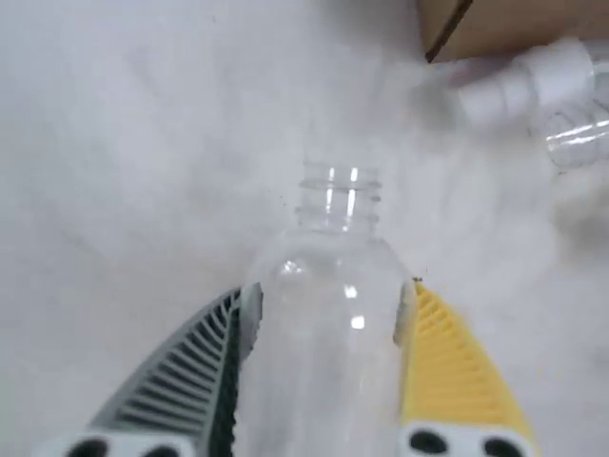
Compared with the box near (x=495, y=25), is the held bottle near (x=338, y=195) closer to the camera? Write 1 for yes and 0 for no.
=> 0
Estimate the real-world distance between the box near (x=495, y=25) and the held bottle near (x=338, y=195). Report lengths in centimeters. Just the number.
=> 7.2
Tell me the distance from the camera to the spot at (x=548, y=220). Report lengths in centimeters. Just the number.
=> 15.4
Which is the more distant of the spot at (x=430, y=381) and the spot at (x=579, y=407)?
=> spot at (x=579, y=407)
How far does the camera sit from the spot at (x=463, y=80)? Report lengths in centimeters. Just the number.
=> 15.6
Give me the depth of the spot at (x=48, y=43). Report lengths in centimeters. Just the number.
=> 16.7
